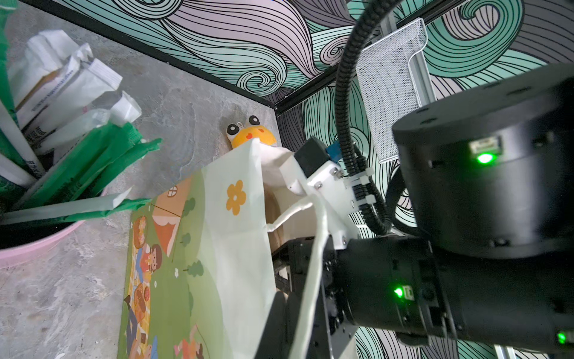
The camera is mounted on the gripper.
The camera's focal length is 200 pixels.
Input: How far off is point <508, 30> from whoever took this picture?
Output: 17.0 inches.
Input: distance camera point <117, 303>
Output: 10.5 inches.
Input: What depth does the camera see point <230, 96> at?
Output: 21.2 inches.
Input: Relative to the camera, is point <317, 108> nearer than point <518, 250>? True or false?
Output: False.
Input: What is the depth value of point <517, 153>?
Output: 2.7 inches.
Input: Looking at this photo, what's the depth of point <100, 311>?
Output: 9.9 inches.
